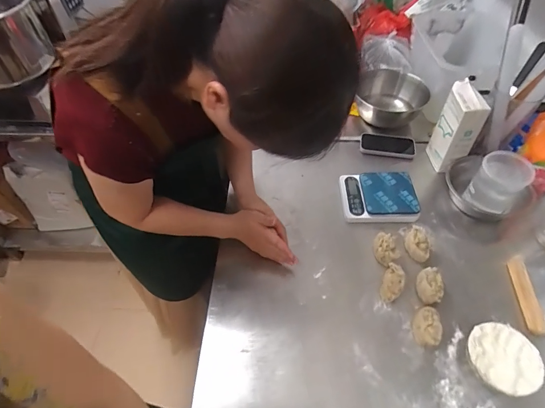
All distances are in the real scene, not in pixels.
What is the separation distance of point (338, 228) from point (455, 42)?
2.674 feet

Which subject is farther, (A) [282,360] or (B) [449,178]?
(B) [449,178]

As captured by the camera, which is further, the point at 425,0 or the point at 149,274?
the point at 425,0

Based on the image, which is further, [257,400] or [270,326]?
[270,326]

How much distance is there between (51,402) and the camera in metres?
0.285

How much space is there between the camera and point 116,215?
2.055ft

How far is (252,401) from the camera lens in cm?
56.3

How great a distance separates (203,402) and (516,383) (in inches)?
19.98

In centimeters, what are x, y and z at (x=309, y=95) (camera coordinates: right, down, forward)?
(3.9, -11.4, 34.8)

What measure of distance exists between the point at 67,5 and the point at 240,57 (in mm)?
1101

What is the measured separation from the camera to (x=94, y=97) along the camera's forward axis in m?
0.422

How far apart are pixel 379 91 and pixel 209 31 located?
762mm

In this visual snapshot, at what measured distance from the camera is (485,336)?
1.873 feet

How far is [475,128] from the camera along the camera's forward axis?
2.514 ft

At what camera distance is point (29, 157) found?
1306 mm

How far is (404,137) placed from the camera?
3.196 feet

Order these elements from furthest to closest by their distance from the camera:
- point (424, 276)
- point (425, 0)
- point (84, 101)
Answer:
point (425, 0)
point (424, 276)
point (84, 101)

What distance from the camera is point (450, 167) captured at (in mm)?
841

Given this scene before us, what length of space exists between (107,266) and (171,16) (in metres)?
1.515

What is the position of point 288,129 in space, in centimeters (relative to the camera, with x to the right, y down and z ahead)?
(1.6, -7.8, 34.7)

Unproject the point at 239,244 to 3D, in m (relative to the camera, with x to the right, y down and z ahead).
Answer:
(-0.072, 0.090, 0.730)

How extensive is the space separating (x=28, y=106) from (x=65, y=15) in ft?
1.247

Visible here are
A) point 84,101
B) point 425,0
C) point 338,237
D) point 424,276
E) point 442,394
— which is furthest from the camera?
point 425,0
